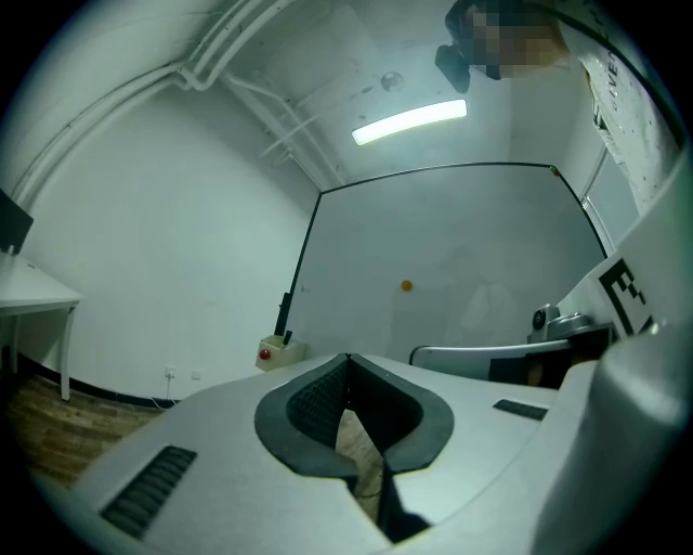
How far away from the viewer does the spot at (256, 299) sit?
174.7cm
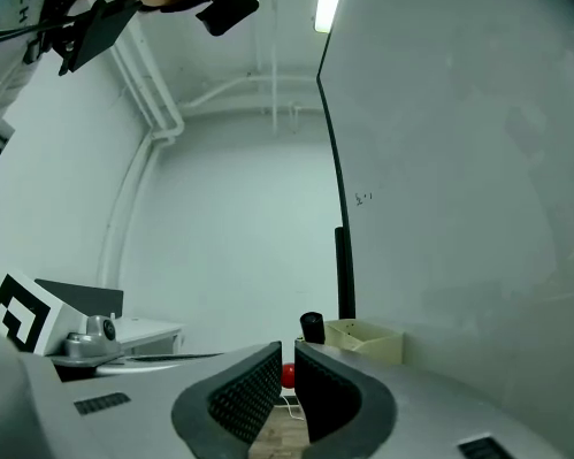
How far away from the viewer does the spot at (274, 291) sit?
150.2cm
